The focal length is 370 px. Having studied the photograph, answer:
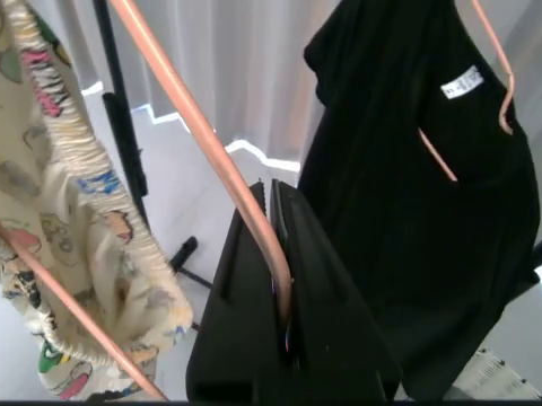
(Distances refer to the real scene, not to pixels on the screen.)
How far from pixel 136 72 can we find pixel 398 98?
143.1 centimetres

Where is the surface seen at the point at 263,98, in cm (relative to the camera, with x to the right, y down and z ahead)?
(-2.9, -39.9, 139.3)

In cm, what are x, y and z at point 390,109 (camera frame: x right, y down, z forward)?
(13.9, -11.0, 44.0)

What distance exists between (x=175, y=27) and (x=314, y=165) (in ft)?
3.24

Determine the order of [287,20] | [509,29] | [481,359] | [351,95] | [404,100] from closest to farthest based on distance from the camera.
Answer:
1. [404,100]
2. [351,95]
3. [481,359]
4. [509,29]
5. [287,20]

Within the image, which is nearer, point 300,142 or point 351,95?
point 351,95

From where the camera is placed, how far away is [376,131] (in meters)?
0.47

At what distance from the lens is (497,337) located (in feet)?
4.10

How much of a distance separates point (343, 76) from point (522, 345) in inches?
47.09

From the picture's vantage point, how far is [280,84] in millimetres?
1305

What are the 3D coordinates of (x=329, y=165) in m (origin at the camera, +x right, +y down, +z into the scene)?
(0.094, -0.062, 0.608)

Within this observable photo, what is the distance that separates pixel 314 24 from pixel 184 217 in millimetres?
804

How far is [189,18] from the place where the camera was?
49.66 inches

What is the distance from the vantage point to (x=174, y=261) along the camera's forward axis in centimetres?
123.2

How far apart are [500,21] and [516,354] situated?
100.4 cm

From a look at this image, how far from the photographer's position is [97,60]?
1.64m

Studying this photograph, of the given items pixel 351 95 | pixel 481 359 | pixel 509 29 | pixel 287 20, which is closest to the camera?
pixel 351 95

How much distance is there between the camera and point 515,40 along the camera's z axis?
0.93 metres

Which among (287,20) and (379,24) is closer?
(379,24)

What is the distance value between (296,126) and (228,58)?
0.36 m

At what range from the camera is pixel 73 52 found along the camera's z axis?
159.9 centimetres

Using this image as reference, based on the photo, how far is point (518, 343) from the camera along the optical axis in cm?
125.0

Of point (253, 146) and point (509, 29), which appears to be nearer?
point (509, 29)
